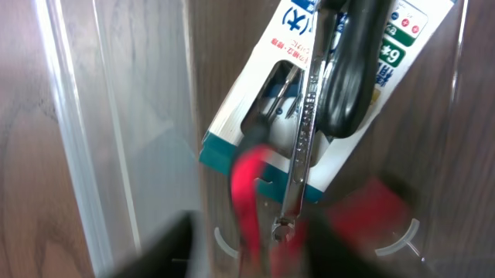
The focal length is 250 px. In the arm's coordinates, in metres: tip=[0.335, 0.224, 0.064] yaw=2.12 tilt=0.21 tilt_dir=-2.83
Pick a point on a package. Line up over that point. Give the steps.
Package: at (282, 49)
Spot straight below the gripper: (239, 164)
Offset right in the picture ≈ 0.019 m
Offset up in the picture ≈ 0.070 m
Picture right, in the arm's axes = (cos(yaw), sin(yaw)) = (cos(2.12), sin(2.12)) = (-0.522, 0.853)
Picture up, in the arm's axes = (-sin(yaw), cos(yaw)) = (-0.853, -0.522)
Move = offset right × picture right + offset up × picture up = 0.019 × (-0.522, 0.853) + 0.070 × (-0.853, -0.522) = (-0.070, -0.020) m
Target = tip + move = (0.335, 0.224) + (-0.070, -0.020) = (0.265, 0.204) m
Distance to move = √((-0.070)² + (-0.020)²) = 0.073 m
Lined up to begin with (within 0.02 m)? 0.073 ≥ 0.02, so no
